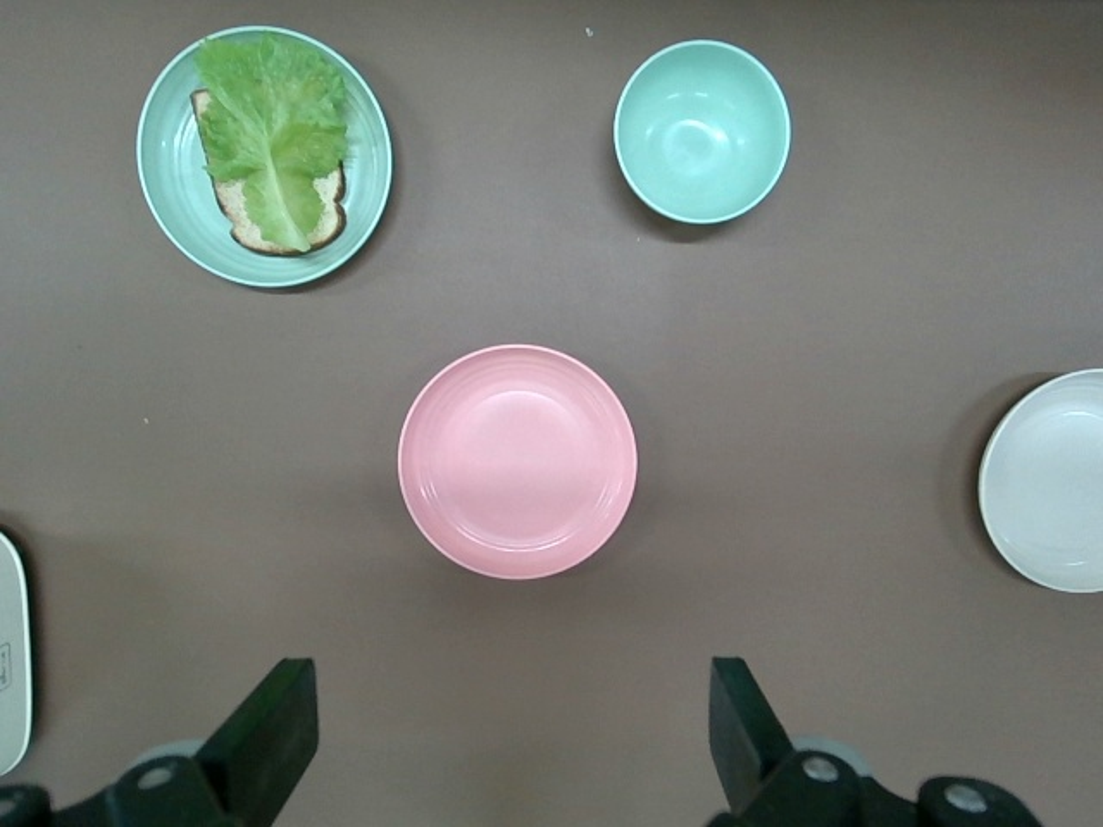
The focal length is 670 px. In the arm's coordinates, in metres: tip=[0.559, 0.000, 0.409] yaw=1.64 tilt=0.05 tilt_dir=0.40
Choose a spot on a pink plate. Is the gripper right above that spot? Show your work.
Pink plate: pixel (519, 443)
Where the gripper would land: (537, 427)
Gap right in the picture ~ -0.016 m
Gap up in the picture ~ -0.013 m
Picture right, in the arm's axes = (cos(yaw), sin(yaw)) = (cos(1.64), sin(1.64)) = (-0.069, 0.998)
Picture up, in the arm's axes = (-sin(yaw), cos(yaw)) = (-0.998, -0.069)
Move = gap right * picture right + gap up * picture up = -0.016 * (-0.069, 0.998) + (-0.013) * (-0.998, -0.069) = (0.014, -0.015) m
Goal = tip + move = (0.559, 0.000) + (0.014, -0.015) = (0.573, -0.015) m
Distance to move = sqrt(0.014**2 + (-0.015)**2) = 0.021 m
Lined up (within 0.02 m)? 0.021 >= 0.02, so no
